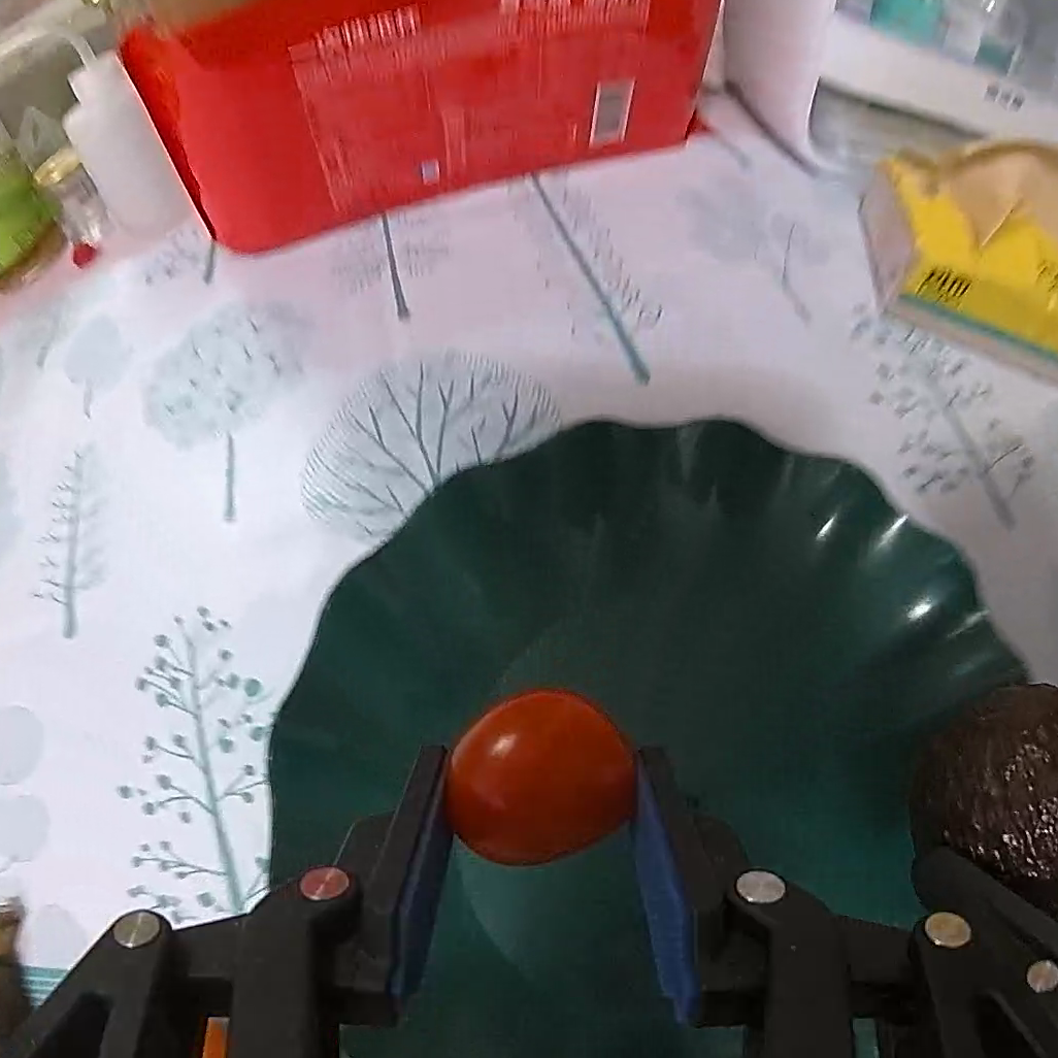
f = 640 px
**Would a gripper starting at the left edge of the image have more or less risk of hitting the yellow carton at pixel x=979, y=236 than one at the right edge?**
less

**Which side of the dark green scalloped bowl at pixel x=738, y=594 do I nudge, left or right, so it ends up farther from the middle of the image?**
left

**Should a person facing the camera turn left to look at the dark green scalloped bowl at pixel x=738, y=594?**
yes

